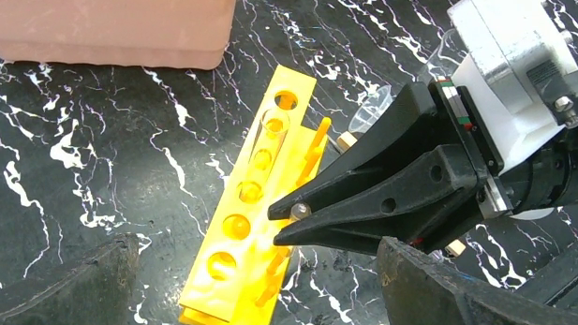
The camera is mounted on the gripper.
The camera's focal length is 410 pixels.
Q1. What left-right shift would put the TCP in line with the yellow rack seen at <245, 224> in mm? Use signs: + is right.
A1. -10

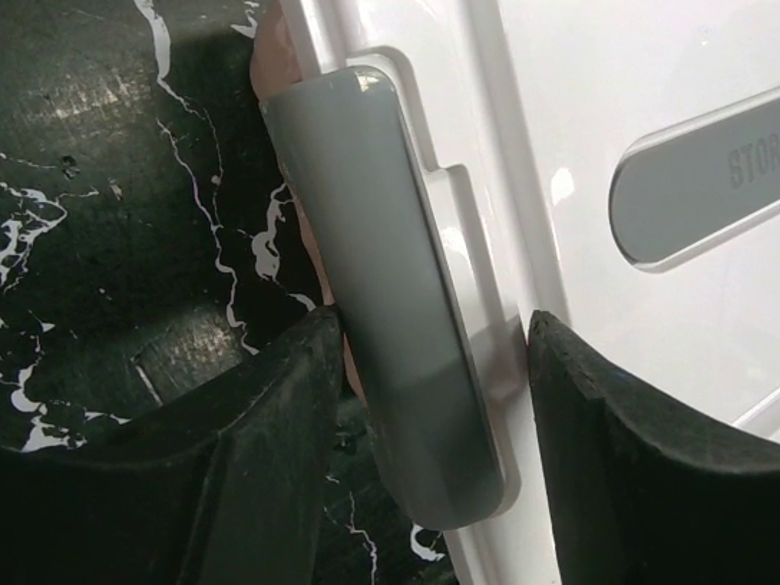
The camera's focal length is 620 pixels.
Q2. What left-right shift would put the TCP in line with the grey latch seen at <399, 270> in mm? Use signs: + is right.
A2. -6

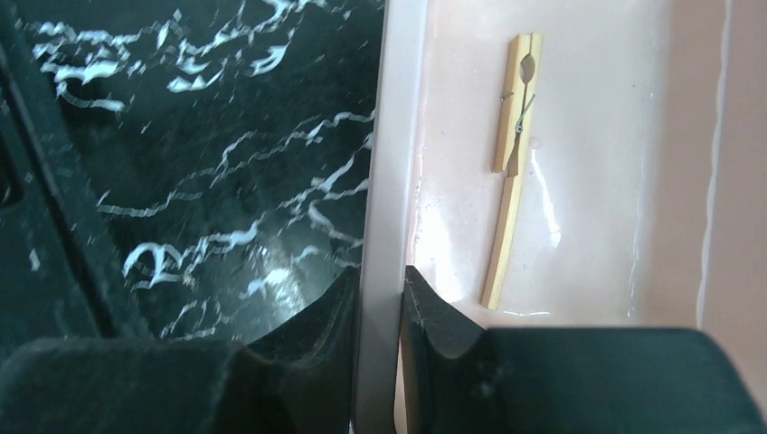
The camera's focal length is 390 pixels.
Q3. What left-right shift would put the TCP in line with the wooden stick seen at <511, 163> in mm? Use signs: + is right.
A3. +85

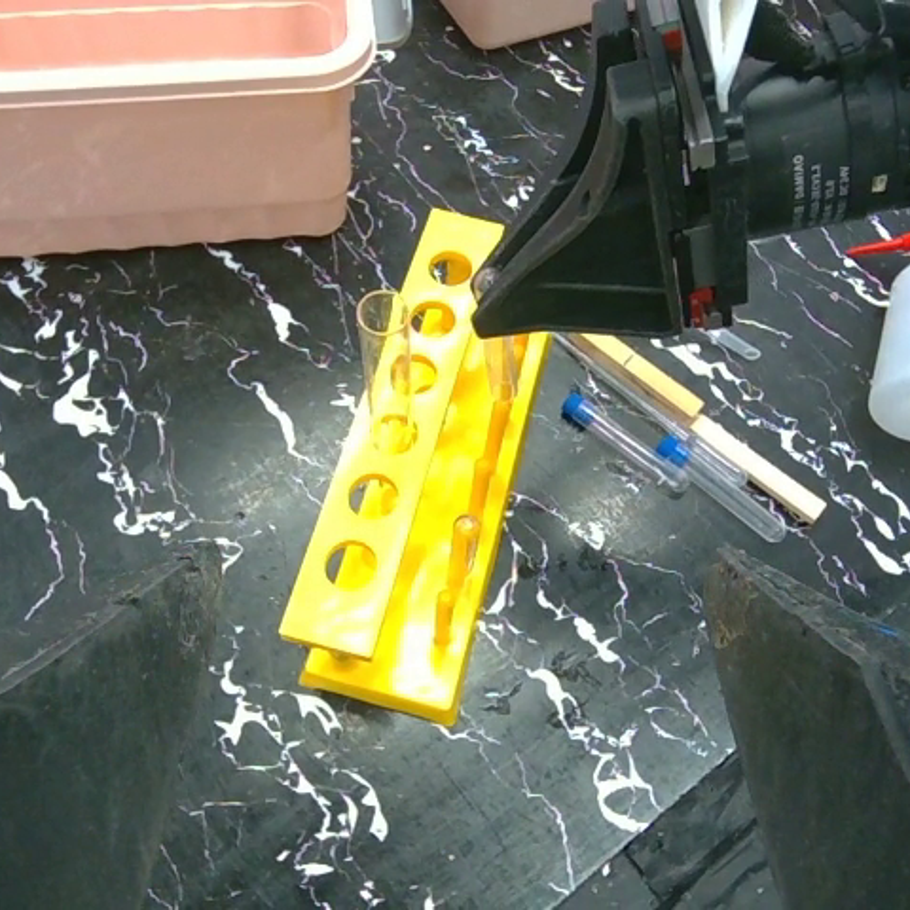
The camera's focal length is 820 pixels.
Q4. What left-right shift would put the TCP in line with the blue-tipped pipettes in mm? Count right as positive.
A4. +115

